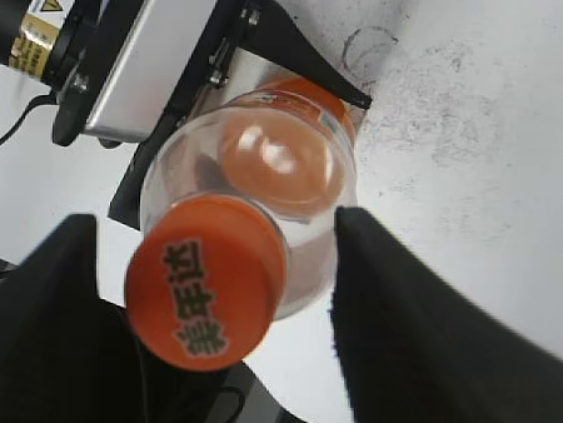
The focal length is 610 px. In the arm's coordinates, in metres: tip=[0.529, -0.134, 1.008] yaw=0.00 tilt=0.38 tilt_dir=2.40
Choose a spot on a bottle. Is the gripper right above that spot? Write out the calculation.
Bottle: at (245, 187)
Spot straight below the gripper: (215, 260)
Gap right in the picture ≈ 0.000 m
Gap up in the picture ≈ 0.007 m
Picture right, in the arm's axes = (cos(yaw), sin(yaw)) = (cos(0.00), sin(0.00)) = (1.000, 0.000)
Picture up, in the arm's axes = (-sin(yaw), cos(yaw)) = (0.000, 1.000)
Move = gap right * picture right + gap up * picture up = 0.000 * (1.000, 0.000) + 0.007 * (0.000, 1.000) = (0.000, 0.007) m
Target = tip + move = (0.529, -0.134) + (0.000, 0.007) = (0.529, -0.127) m
Distance to move = sqrt(0.000^2 + 0.007^2) = 0.007 m
Lined up (within 0.02 m)? 0.007 < 0.02, so yes
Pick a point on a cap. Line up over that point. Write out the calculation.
Cap: at (207, 274)
Spot straight below the gripper: (215, 260)
Gap right in the picture ≈ 0.003 m
Gap up in the picture ≈ 0.003 m
Picture right, in the arm's axes = (cos(yaw), sin(yaw)) = (cos(0.00), sin(0.00)) = (1.000, 0.000)
Picture up, in the arm's axes = (-sin(yaw), cos(yaw)) = (0.000, 1.000)
Move = gap right * picture right + gap up * picture up = 0.003 * (1.000, 0.000) + 0.003 * (0.000, 1.000) = (0.003, 0.003) m
Target = tip + move = (0.529, -0.134) + (0.003, 0.003) = (0.532, -0.131) m
Distance to move = sqrt(0.003^2 + 0.003^2) = 0.004 m
Lined up before the move (within 0.02 m)? 0.004 < 0.02, so yes
